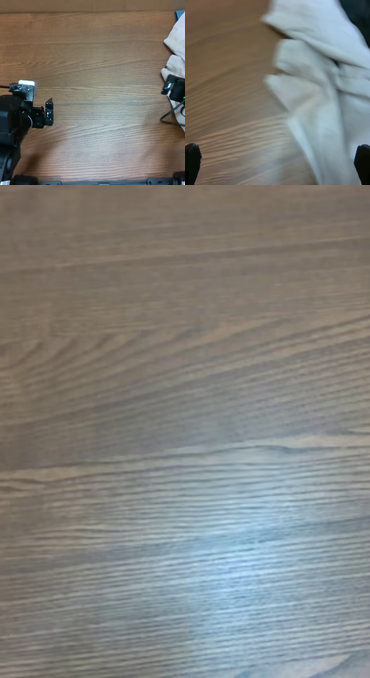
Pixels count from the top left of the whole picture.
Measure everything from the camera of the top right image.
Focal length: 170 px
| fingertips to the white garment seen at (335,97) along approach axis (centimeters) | 16.4 |
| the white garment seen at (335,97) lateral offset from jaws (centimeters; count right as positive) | 9.1 |
